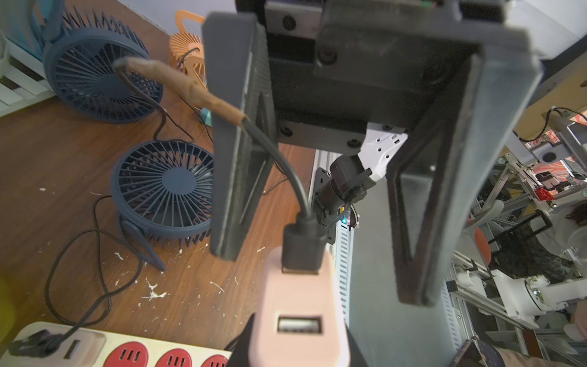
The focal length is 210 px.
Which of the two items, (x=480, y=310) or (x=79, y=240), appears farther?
(x=480, y=310)

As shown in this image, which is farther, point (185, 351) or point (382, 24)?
point (185, 351)

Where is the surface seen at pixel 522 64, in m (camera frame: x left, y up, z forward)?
(-0.061, 0.034, 0.055)

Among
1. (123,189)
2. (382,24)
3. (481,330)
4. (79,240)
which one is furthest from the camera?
(481,330)

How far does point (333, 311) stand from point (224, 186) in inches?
2.17

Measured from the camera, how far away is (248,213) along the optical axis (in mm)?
90

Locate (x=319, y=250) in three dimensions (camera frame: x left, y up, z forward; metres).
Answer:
(-0.010, -0.019, 0.081)

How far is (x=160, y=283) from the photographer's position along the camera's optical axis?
0.29 metres

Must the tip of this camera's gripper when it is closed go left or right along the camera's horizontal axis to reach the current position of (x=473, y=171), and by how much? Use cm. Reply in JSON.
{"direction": "right", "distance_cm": 5.2}

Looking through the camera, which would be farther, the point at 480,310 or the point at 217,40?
the point at 480,310

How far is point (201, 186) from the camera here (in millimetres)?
262

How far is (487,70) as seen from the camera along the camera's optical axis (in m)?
0.06

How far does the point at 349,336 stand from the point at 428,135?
0.253 ft

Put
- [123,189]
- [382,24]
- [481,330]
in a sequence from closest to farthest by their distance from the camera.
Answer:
[382,24] < [123,189] < [481,330]

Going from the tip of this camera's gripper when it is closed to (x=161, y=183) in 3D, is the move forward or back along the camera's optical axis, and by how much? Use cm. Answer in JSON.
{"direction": "forward", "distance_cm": 14.7}

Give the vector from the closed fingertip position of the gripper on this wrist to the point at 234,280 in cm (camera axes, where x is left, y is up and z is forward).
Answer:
(9.5, -7.2, 23.5)

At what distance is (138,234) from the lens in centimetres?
23.0

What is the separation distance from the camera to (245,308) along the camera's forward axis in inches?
12.54

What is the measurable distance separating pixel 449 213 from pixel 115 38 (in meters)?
0.39

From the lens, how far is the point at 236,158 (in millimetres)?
70

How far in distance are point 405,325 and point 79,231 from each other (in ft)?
1.95

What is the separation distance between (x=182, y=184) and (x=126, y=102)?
192 millimetres

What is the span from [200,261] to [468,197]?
0.34m

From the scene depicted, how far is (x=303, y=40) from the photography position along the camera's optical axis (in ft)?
0.28

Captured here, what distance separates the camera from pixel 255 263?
13.99 inches

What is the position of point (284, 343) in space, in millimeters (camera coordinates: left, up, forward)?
(3, -43, 65)

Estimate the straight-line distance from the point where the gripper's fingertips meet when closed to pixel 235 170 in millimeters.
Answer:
67
